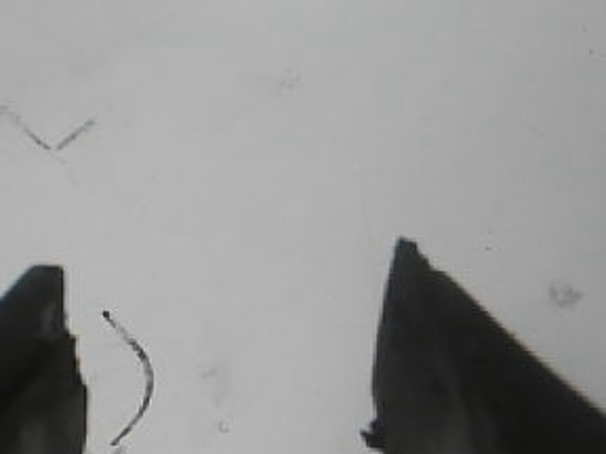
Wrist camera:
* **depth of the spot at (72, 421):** 11 cm
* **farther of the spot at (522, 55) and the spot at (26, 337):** the spot at (522, 55)
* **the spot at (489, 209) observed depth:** 36 cm
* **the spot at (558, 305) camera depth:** 35 cm
